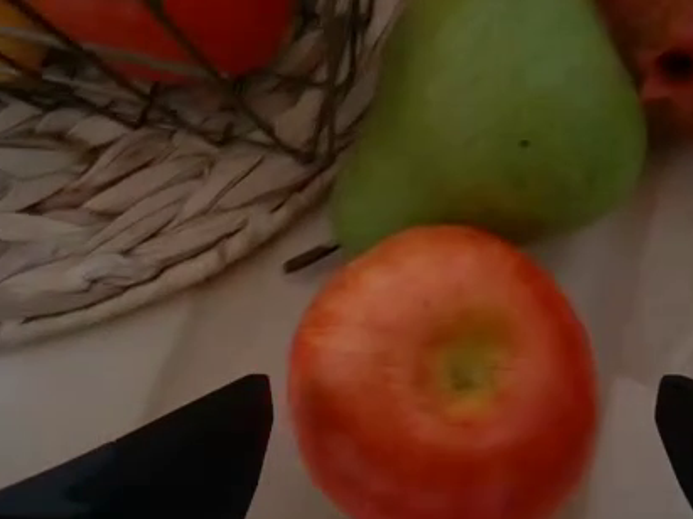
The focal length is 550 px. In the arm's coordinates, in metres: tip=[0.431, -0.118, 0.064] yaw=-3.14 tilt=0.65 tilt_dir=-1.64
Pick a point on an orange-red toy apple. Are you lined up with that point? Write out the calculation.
Orange-red toy apple: at (445, 386)
Going straight down, the gripper lands at: (473, 403)
Gap right in the image ≈ -0.005 m
Gap up in the image ≈ 0.003 m
Image right, in the arm's axes = (cos(yaw), sin(yaw)) = (cos(-3.14), sin(-3.14)) = (-1.000, -0.002)
Image up, in the arm's axes = (-sin(yaw), cos(yaw)) = (0.002, -1.000)
Move = gap right × image right + gap up × image up = -0.005 × (-1.000, -0.002) + 0.003 × (0.002, -1.000) = (0.005, -0.003) m
Goal = tip + move = (0.431, -0.118) + (0.005, -0.003) = (0.436, -0.121) m
Distance to move = √(0.005² + (-0.003)²) = 0.006 m
Lined up (within 0.02 m)? 0.006 < 0.02, so yes
